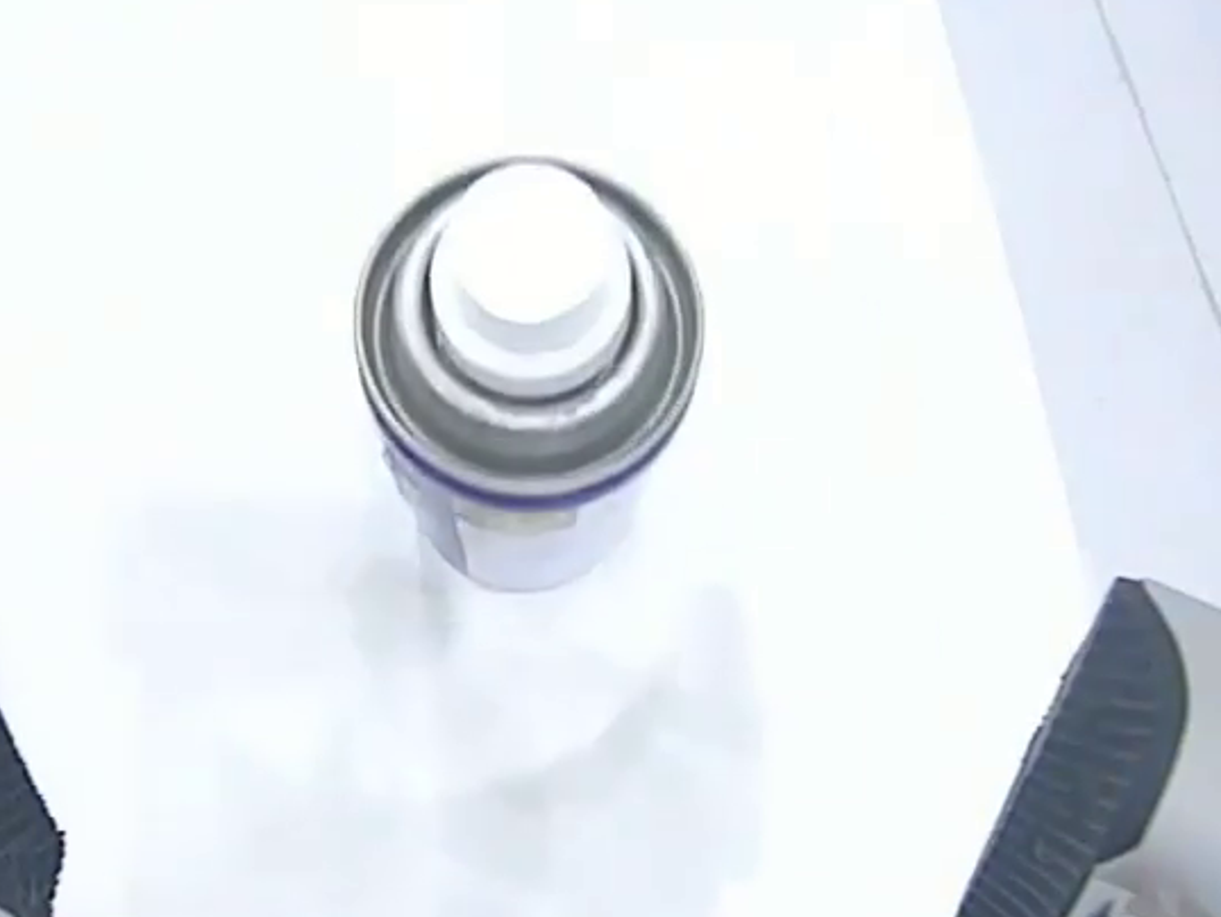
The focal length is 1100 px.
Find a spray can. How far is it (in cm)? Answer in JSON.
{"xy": [527, 321], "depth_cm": 12.7}
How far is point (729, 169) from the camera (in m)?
0.24
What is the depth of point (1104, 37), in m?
0.90
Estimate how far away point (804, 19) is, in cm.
24.9
